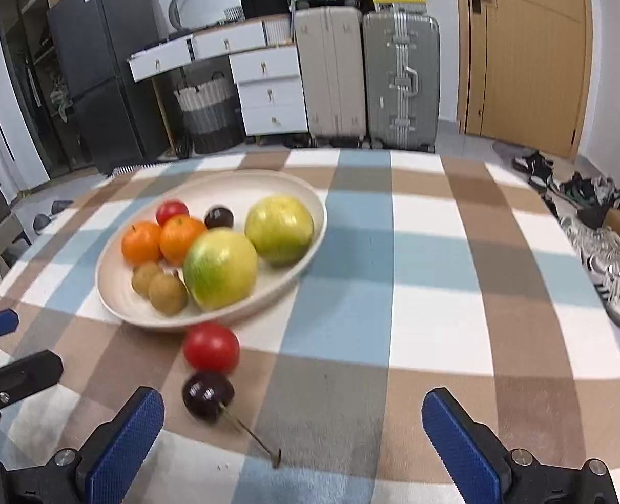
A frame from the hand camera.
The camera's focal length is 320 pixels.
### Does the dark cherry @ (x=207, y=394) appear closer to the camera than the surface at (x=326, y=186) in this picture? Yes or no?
Yes

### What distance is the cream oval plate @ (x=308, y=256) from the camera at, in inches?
Roughly 7.9 in

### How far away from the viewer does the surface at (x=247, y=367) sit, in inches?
Roughly 6.8 in

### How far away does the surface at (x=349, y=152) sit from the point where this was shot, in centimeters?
Roughly 40.4 cm

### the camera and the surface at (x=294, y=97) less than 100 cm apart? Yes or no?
No

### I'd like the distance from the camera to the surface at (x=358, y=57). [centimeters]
Roughly 130.2 cm

